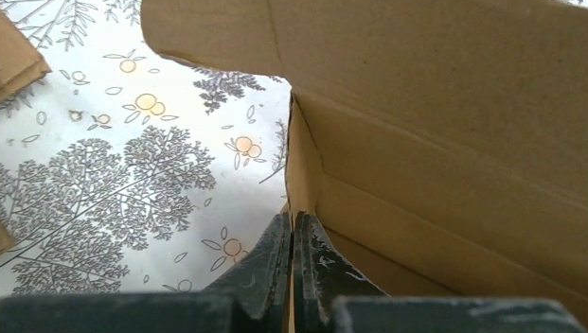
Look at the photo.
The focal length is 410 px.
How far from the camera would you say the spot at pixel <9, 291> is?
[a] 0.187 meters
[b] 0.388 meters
a
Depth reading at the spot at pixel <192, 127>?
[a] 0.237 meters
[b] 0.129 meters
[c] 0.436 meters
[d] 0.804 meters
a
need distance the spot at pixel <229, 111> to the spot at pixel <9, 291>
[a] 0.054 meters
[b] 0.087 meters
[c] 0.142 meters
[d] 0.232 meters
c
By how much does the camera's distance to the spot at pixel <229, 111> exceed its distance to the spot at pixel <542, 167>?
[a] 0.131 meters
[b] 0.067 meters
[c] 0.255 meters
a
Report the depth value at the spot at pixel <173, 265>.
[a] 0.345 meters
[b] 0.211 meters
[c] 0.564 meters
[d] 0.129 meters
b
